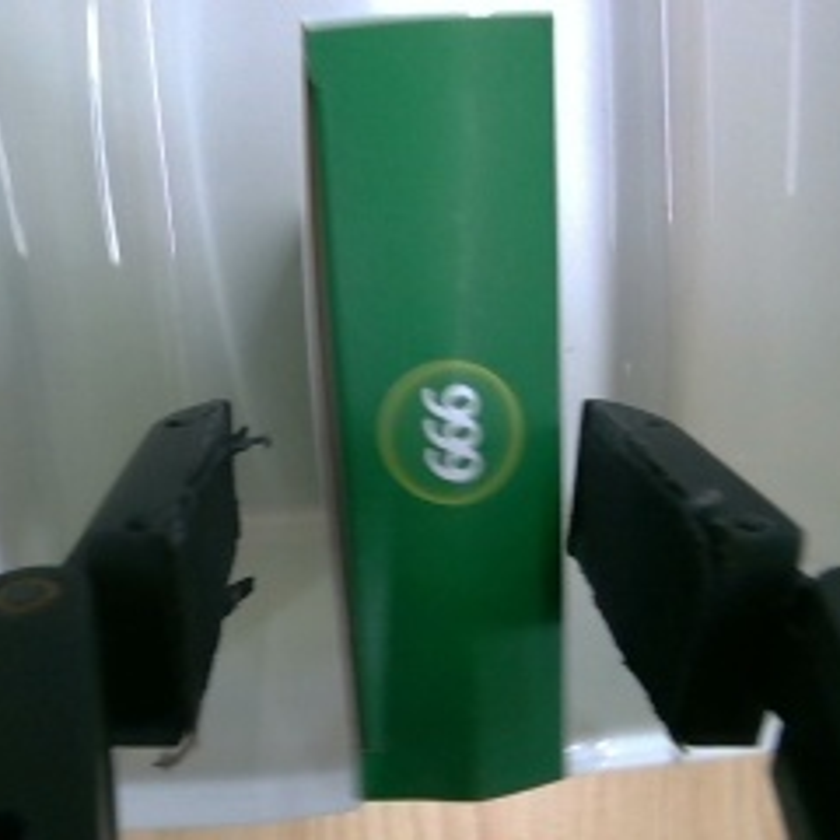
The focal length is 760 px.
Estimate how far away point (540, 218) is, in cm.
8.5
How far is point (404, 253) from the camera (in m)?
0.090
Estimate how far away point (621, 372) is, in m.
0.235
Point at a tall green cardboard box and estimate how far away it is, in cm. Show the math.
Position in the image: (432, 89)
Endpoints: (332, 410), (559, 405)
Size in the image = sqrt((559 - 332)**2 + (410 - 405)**2) = 227 px
Real size ~ 2.8 cm
Distance from the camera = focal length * real size / size in the image = 760 * 2.8 / 227 = 9.4 cm
